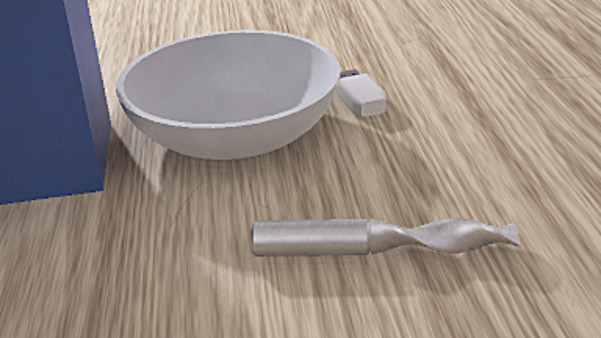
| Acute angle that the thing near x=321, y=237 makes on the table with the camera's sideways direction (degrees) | 4 |
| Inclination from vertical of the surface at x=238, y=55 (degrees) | 28 |
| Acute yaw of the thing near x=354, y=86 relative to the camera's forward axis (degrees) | 16 |
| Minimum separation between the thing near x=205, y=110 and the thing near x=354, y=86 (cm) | 1.2 |
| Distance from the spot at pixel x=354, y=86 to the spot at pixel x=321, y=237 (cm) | 11.1 |
